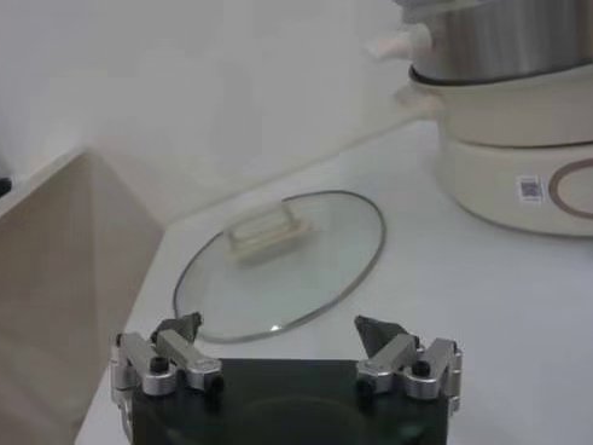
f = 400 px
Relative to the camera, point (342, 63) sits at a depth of twenty-five inches.
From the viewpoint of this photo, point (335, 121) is twenty-seven inches away.
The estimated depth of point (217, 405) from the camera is five inches.
